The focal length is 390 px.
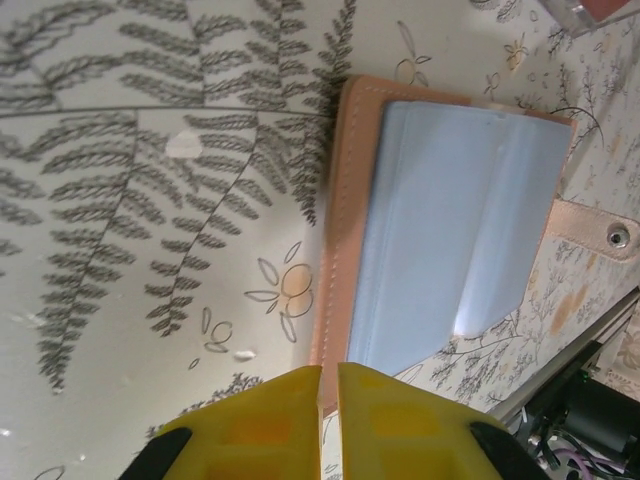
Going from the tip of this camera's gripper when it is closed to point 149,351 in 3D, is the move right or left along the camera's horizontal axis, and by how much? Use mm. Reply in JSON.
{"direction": "left", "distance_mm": 41}

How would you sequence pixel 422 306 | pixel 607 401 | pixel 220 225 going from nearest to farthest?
pixel 220 225 < pixel 422 306 < pixel 607 401

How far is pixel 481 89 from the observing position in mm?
139

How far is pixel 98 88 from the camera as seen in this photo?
65 millimetres

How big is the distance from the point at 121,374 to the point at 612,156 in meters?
0.32

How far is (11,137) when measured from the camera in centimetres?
6.0

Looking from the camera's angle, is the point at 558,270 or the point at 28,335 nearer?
the point at 28,335

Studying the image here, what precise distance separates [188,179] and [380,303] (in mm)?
70

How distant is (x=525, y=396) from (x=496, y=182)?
0.26 m

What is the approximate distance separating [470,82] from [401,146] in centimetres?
5.1

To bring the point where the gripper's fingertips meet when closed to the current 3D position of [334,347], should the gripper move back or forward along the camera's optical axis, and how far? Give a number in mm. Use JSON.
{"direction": "forward", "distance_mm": 26}

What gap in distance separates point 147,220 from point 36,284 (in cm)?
2.2

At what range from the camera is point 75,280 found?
7.3 cm

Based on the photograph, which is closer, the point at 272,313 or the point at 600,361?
the point at 272,313

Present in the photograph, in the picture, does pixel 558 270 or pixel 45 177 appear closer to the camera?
pixel 45 177

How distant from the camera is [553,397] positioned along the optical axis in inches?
14.43

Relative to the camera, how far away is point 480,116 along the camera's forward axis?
0.407 feet

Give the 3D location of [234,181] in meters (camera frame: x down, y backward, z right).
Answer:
(-0.013, -0.087, -0.020)

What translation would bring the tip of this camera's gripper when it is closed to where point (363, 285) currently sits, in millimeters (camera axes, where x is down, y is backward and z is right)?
(-21, -22, 10)

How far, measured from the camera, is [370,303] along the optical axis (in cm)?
12.0

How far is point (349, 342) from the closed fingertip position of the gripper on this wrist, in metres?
0.03

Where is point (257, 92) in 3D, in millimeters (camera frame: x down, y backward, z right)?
(-32, -84, -14)

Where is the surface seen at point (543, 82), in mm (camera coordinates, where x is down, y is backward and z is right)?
(-69, -169, 96)

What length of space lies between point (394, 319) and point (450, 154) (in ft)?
0.18

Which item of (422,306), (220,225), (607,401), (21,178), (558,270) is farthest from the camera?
(607,401)

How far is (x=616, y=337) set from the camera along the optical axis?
1.877 ft

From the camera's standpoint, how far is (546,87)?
17.3 cm
